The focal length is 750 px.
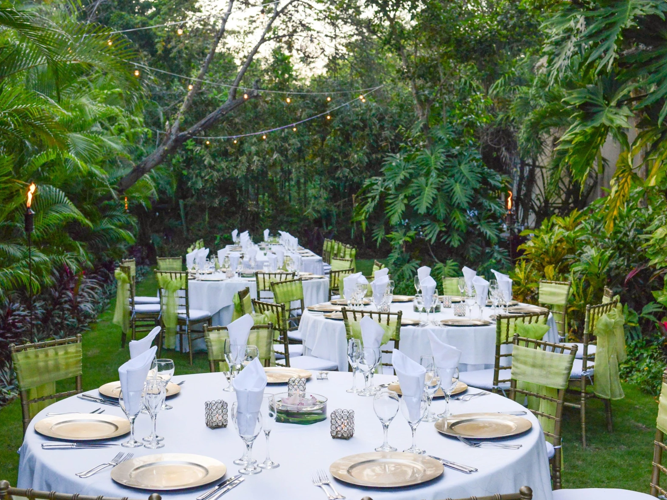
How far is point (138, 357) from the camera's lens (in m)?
2.67

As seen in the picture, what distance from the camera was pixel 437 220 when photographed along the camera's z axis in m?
12.6

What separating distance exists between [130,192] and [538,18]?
341 inches

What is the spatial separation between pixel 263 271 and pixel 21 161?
306 centimetres

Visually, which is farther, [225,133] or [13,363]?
[225,133]

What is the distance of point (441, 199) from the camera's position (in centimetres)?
1242

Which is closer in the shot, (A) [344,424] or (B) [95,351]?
(A) [344,424]

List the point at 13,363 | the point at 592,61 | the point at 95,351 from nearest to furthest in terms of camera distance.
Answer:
the point at 13,363, the point at 592,61, the point at 95,351

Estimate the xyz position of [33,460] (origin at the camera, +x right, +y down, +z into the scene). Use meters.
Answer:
(-1.04, 0.73, 2.60)

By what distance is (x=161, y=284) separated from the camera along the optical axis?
7.93 m

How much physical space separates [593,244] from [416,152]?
532 cm

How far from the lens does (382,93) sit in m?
18.1

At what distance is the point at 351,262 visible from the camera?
378 inches

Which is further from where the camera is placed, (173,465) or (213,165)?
(213,165)

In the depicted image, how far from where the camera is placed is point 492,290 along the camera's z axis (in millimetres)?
6075

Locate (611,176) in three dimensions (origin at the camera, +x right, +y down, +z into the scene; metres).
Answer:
(4.85, -1.29, 13.15)

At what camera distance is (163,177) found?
1795 centimetres

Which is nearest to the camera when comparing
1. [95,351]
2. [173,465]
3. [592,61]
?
[173,465]

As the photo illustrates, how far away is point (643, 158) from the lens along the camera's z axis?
6.52 m

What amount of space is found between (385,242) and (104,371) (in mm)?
12307

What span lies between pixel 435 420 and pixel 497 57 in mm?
11458

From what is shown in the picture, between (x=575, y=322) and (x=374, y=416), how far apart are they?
18.8ft

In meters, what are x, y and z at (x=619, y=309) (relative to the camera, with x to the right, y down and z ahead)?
(2.17, 0.45, 5.71)
